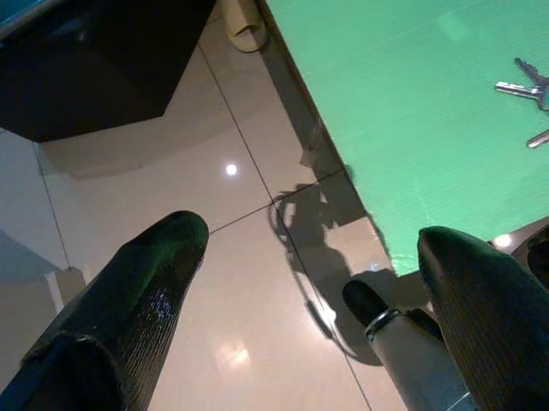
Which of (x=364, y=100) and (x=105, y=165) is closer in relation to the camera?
(x=364, y=100)

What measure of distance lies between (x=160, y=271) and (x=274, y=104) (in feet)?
2.67

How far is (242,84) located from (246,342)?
600mm

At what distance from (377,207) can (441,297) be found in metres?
0.17

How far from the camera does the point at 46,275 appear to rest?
0.75 meters

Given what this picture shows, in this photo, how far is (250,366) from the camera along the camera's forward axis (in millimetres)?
735

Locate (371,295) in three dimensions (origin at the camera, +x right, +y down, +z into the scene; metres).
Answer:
(0.186, 0.178, 0.712)

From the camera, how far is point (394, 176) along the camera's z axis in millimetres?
249

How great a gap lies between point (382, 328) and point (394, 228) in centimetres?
20.6

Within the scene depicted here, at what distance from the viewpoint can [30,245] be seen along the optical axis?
84.9 centimetres

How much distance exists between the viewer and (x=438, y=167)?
9.64 inches

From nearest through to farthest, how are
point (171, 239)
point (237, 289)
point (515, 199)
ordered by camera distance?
point (171, 239) → point (515, 199) → point (237, 289)

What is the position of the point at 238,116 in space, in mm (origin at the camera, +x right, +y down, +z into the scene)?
(-96, -222, 847)

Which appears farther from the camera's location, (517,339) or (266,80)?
(266,80)

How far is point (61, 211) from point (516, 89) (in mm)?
933

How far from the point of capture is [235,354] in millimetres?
742

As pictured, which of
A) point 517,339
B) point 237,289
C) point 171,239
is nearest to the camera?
point 517,339

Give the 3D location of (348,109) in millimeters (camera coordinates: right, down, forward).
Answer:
(52, -74, 263)

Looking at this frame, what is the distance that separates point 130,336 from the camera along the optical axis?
2.43 inches

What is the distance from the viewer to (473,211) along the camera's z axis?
0.787 feet

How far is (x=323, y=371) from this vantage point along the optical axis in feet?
2.33

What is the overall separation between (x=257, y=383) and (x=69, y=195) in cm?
63.0

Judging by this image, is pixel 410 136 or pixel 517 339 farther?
pixel 410 136
